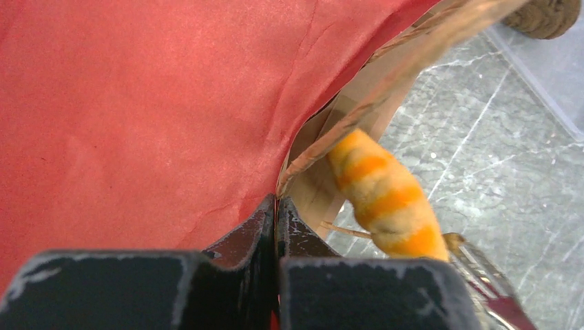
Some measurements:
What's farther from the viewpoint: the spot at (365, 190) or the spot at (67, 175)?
the spot at (67, 175)

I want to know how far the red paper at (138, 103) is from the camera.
around 24.7 centimetres

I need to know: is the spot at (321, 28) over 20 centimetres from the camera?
yes

